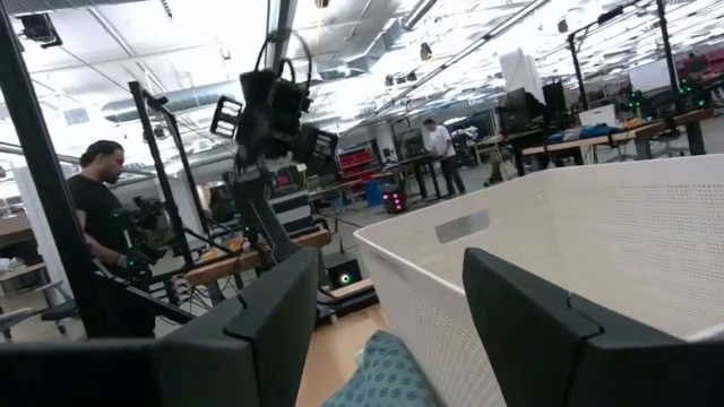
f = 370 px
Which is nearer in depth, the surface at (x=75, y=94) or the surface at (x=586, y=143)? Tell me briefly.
The surface at (x=586, y=143), by the look of it.
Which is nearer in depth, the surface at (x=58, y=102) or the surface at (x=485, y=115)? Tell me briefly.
The surface at (x=58, y=102), by the look of it.
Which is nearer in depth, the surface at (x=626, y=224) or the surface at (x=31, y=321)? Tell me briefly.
The surface at (x=626, y=224), by the look of it.
